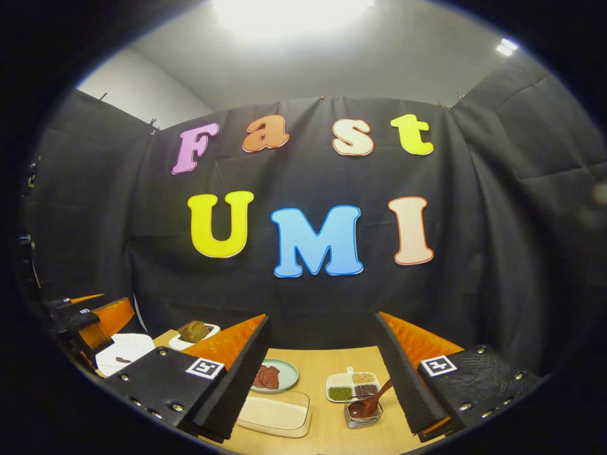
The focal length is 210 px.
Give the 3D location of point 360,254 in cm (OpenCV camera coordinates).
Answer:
(22.4, 12.0, 77.1)

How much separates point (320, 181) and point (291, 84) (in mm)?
1816

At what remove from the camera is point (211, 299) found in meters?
0.798

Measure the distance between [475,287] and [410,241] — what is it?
40.1 centimetres

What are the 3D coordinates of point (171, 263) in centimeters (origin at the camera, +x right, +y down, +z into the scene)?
(-64.1, 19.2, 82.0)

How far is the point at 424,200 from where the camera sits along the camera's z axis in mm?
764

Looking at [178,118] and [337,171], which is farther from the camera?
[178,118]

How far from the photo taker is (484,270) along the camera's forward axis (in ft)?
1.929

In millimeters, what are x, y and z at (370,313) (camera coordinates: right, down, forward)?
(267, 402, 731)

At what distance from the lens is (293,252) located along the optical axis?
2.631ft

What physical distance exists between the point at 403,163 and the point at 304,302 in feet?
2.683

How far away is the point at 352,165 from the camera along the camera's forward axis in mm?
831

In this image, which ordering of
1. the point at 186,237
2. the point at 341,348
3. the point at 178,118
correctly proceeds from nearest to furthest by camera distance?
the point at 341,348, the point at 186,237, the point at 178,118

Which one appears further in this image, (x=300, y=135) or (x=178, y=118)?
(x=178, y=118)

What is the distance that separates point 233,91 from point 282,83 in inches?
22.10

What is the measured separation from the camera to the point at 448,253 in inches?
27.63

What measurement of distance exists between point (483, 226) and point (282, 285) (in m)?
0.935

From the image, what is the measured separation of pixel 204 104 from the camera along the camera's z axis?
5.969 feet

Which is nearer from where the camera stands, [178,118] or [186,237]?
[186,237]

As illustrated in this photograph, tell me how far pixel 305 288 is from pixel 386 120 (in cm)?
101.3

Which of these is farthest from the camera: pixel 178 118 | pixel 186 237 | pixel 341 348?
pixel 178 118

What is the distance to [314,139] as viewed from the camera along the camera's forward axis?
0.865 meters

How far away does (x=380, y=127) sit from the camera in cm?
86.0
